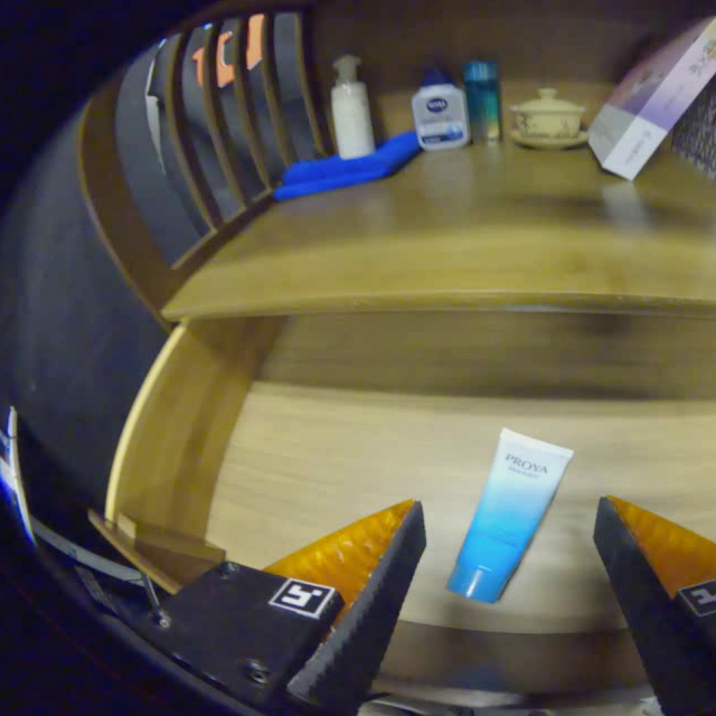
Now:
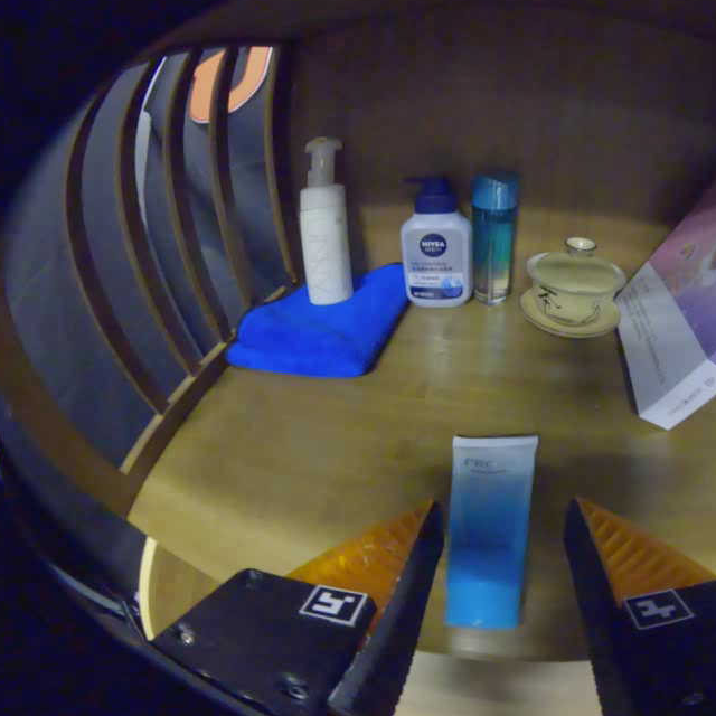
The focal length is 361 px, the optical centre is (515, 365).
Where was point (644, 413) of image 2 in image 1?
[605, 164]
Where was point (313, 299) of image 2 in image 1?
[343, 155]
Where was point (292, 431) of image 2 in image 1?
[331, 211]
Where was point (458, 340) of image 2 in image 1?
[462, 163]
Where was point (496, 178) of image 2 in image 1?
[480, 61]
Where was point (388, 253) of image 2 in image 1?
[402, 125]
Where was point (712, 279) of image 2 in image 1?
[637, 88]
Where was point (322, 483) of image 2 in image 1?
[355, 222]
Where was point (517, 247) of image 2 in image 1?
[502, 105]
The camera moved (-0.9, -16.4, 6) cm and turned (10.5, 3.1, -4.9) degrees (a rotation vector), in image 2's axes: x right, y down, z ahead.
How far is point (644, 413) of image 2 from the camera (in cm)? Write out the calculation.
In image 1: (605, 164)
Lens distortion: too large to triangulate
Depth ≈ 21.5 cm
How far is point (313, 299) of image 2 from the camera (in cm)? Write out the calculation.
In image 1: (343, 155)
Lens distortion: too large to triangulate
Depth ≈ 29.7 cm
